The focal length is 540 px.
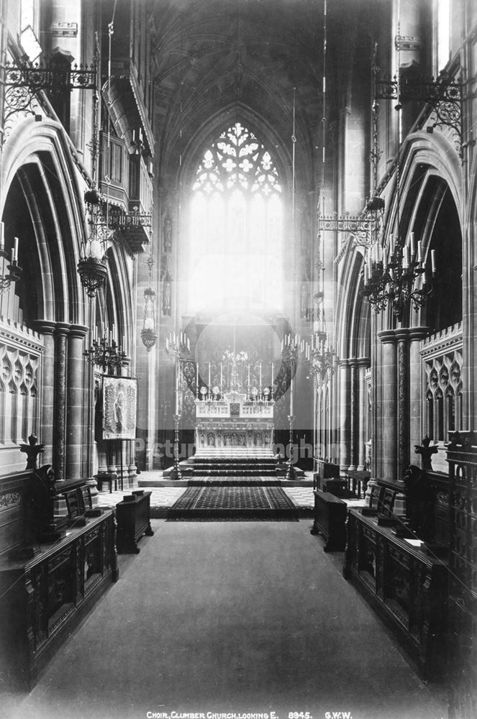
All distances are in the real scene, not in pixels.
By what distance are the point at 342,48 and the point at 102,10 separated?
21.4ft

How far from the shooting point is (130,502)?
6676mm

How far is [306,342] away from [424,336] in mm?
8649

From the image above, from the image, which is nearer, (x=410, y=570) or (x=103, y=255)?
(x=410, y=570)

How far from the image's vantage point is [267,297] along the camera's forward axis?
1877 cm

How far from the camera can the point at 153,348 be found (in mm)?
16672

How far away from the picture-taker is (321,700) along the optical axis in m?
3.08

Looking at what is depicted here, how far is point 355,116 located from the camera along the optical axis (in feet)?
44.8

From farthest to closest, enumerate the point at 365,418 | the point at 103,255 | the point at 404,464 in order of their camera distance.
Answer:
the point at 365,418
the point at 103,255
the point at 404,464

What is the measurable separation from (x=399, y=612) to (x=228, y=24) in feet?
55.6

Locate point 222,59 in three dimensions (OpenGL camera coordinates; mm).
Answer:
(-505, 9578, -17297)

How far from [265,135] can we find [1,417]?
580 inches

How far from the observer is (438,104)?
613cm

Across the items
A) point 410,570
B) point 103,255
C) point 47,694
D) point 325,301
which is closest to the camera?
point 47,694

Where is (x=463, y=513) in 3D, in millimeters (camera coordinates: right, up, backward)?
(1425, -972, -3432)

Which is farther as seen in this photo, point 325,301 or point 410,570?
point 325,301

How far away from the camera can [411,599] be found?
3.66 m

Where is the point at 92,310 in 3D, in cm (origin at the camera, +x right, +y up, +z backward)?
(-260, 88, -965)

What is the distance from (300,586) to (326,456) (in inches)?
383

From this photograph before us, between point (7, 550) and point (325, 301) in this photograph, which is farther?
point (325, 301)

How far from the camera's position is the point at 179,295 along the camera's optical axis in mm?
18047

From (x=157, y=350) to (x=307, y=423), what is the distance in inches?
209

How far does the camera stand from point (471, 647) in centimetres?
291
